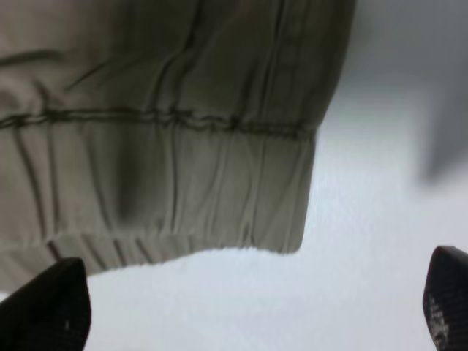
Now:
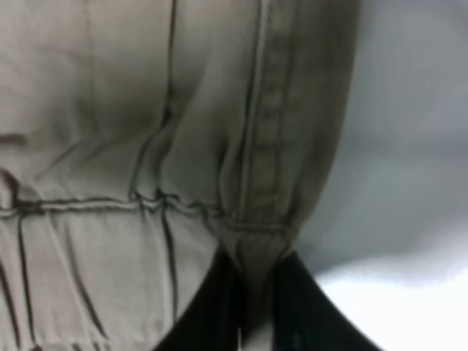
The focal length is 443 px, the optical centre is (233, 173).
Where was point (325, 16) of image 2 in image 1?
out of view
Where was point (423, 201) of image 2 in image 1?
[435, 111]
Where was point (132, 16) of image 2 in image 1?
out of view
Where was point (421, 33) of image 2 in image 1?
out of view
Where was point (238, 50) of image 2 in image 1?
out of view
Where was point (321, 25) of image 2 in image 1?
out of view
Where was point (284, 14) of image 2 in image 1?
out of view
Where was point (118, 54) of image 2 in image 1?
out of view
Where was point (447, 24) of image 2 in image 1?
out of view
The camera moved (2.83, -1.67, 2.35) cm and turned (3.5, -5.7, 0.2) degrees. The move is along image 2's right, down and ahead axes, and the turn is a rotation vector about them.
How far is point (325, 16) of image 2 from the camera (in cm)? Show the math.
Same point in image 1: out of view, so can't triangulate
Depth ≈ 9.3 cm
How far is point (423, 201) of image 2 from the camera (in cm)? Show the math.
Same point in image 1: (435, 111)
Lens distortion: small
Without the rotation = (435, 111) rotated by (-3.5, 5.7, -0.2) degrees = (489, 135)
Parallax in x = 489 - 423 = 66 px
Pixels from centre = 489 - 233 = 256 px
Depth = (focal length × move right - pixels from centre × move ahead) / parallax = (443 × 2.83 - 256 × 2.35) / 66 = (1253.69 - 601.6) / 66 = 652.09 / 66 = 9.9 cm
